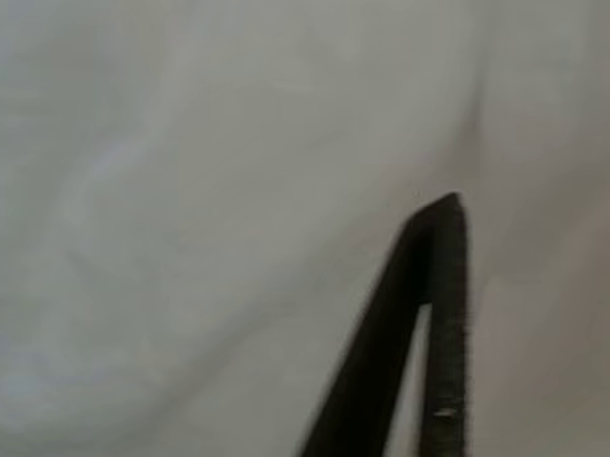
In three-dimensional space, how far apart are the surface at (x=178, y=253) and the surface at (x=452, y=31)? A rough figure will do. 0.09 m
In three-dimensional space, how far apart are the surface at (x=336, y=135) and the surface at (x=600, y=417)? A rough figure will do. 0.09 m
In three-dimensional space, how far apart are the surface at (x=281, y=412) and the surface at (x=403, y=191)? A rough figure will do. 0.07 m
From the camera, how far is the surface at (x=403, y=191)? A rough figure will do. 0.21 m
How far is the surface at (x=600, y=417) from me, looking through this camera? A rough figure will do. 0.18 m
What's the distance from my viewpoint to the surface at (x=281, y=412)? A rough figure will do. 0.24 m
Looking at this photo, what's the depth of the surface at (x=178, y=253)? A rough figure will do. 0.23 m
